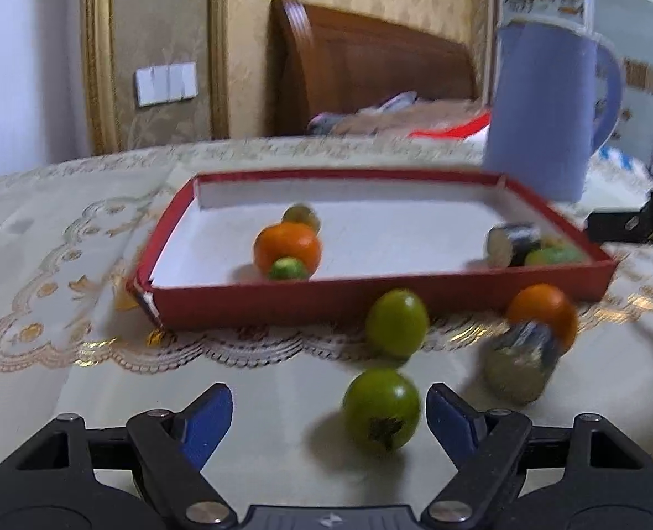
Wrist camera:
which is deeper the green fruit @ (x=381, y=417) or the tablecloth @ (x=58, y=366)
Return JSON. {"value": "tablecloth"}
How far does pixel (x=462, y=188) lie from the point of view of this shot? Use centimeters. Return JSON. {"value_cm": 40.5}
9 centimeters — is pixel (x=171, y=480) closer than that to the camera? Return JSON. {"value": true}
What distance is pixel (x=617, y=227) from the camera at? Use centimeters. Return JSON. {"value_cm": 18.2}
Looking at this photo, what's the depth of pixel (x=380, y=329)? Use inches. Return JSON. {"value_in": 8.0}
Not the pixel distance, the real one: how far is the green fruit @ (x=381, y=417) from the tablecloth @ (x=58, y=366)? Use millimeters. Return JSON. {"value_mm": 176}
